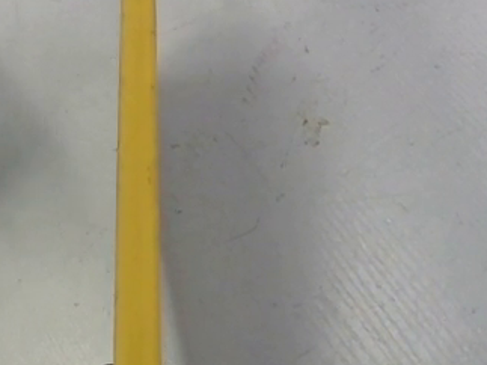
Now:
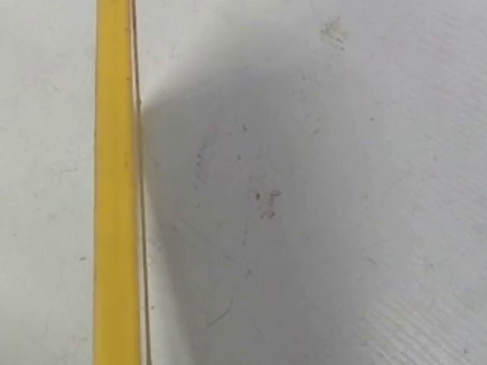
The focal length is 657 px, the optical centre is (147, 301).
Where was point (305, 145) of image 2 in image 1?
[363, 80]
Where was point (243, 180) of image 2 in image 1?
[294, 102]
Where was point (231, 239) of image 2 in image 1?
[270, 159]
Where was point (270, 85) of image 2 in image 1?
[341, 10]
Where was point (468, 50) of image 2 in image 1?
out of view
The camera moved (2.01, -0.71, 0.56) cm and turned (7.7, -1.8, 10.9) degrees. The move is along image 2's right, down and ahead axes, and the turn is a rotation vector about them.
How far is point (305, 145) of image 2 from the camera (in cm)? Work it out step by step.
Match in image 1: (363, 80)
Lens distortion: small
With the camera's turn undone = (363, 80) rotated by (-7.7, 1.8, -10.9) degrees = (341, 135)
Disparity in x = 341 - 305 = 36 px
Pixels from centre = 341 - 147 = 194 px
Depth = (focal length * move right - pixels from centre * move ahead) / disparity = (657 * 2.01 - 194 * 0.56) / 36 = (1320.57 - 108.64) / 36 = 1211.93 / 36 = 33.7 cm
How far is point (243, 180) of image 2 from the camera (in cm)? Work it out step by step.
Match in image 1: (294, 102)
Lens distortion: small
With the camera's turn undone = (294, 102) rotated by (-7.7, 1.8, -10.9) degrees = (279, 169)
Disparity in x = 279 - 243 = 36 px
Pixels from centre = 279 - 147 = 132 px
Depth = (focal length * move right - pixels from centre * move ahead) / disparity = (657 * 2.01 - 132 * 0.56) / 36 = (1320.57 - 73.92) / 36 = 1246.65 / 36 = 34.6 cm
